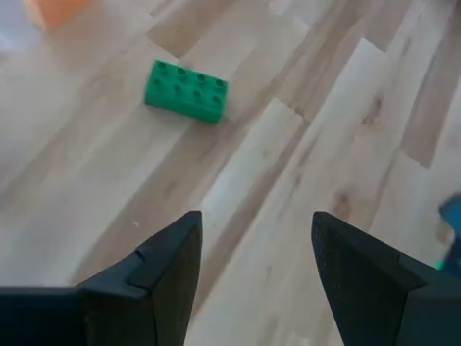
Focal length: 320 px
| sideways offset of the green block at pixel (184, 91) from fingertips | left 0.050 m |
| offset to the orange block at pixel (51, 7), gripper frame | left 0.151 m / up 0.092 m / forward 0.174 m |
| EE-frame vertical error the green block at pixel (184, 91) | up 0.029 m |
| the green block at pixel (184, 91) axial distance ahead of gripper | 0.166 m |
